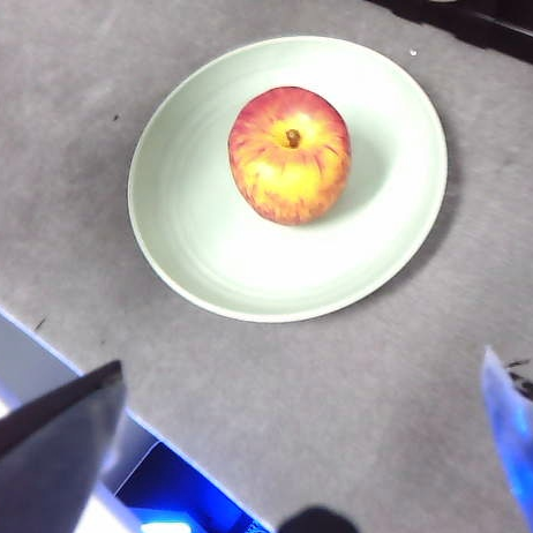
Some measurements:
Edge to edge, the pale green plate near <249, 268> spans 8in.
